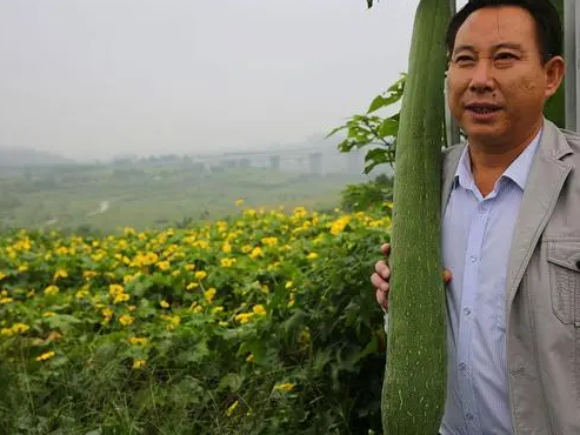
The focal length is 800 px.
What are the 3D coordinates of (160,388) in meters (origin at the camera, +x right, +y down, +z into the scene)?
(-0.52, 0.68, 3.23)

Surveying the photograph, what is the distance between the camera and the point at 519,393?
1228 mm

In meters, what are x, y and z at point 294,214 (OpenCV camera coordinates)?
(0.04, -0.02, 6.28)

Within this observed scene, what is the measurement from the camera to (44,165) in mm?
5271

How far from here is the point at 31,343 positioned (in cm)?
391

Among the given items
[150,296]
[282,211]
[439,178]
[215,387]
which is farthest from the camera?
[282,211]

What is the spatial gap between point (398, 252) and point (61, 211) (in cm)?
433

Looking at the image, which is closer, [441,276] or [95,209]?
[441,276]

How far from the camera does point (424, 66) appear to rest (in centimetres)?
157

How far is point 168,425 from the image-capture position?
2815 millimetres

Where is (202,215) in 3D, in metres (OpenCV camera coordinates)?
(-0.61, -0.01, 5.68)

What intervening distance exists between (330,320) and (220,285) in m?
2.21

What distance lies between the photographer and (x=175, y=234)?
20.4 feet

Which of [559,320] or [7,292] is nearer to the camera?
[559,320]

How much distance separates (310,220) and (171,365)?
2758 mm

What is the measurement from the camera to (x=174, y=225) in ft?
19.8

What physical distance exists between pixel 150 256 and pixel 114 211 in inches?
15.9

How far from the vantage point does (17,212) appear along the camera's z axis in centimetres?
543

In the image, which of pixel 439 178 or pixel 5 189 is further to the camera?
pixel 5 189

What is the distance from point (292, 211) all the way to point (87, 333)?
2.47m

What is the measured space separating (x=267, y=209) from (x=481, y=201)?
542cm

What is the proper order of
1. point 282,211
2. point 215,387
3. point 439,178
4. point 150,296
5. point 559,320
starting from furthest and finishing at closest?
point 282,211 > point 150,296 > point 215,387 > point 439,178 > point 559,320

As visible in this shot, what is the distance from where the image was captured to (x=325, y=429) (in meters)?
2.60
